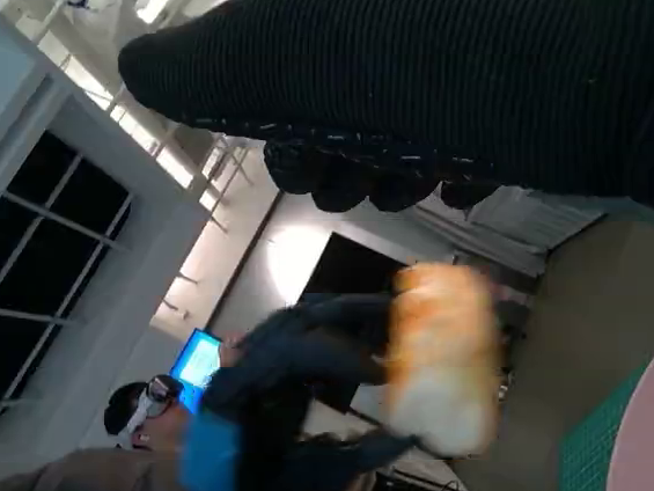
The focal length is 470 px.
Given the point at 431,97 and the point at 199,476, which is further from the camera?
the point at 199,476

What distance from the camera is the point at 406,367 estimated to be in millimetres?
173

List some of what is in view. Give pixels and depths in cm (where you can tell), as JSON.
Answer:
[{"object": "person", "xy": [145, 424]}, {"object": "glove", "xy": [457, 82], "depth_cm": 7.6}, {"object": "held roll", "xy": [446, 360], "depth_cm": 17.0}]

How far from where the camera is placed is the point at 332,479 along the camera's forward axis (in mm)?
206

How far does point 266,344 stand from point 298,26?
0.476 feet

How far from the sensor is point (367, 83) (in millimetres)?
80

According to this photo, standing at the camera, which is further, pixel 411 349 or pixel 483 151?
pixel 411 349

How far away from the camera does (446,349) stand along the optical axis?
0.564 feet

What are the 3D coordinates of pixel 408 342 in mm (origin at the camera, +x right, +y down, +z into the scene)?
(31, 37, 179)

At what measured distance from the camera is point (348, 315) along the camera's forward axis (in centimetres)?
21.8

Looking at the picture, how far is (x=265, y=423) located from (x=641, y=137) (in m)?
0.18

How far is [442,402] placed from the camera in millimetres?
169

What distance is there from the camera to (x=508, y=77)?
2.88 inches

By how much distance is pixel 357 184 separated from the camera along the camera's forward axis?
13.3cm

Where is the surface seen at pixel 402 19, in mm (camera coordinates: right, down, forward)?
(13, -38, 78)

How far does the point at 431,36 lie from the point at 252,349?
154mm
